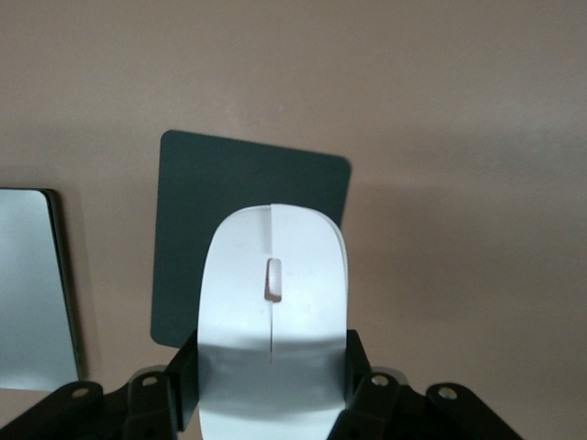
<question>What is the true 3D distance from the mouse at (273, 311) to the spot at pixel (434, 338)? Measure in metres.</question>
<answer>0.240 m</answer>
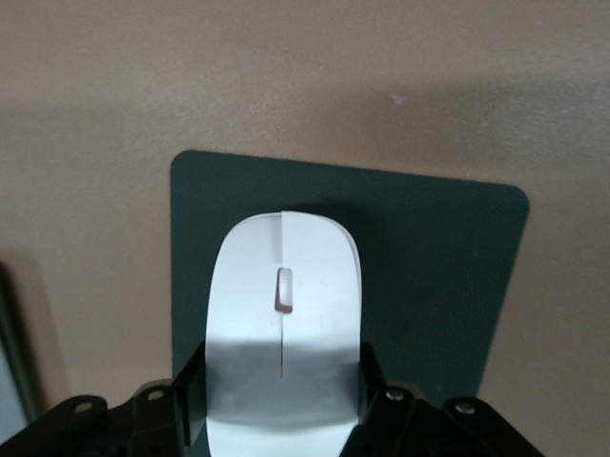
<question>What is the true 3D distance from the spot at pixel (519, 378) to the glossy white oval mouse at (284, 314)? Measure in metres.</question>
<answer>0.135 m</answer>
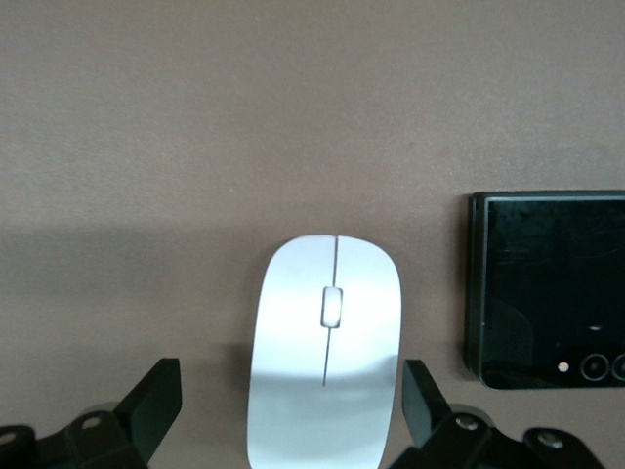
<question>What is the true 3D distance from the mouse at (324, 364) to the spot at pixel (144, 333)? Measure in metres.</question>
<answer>0.082 m</answer>
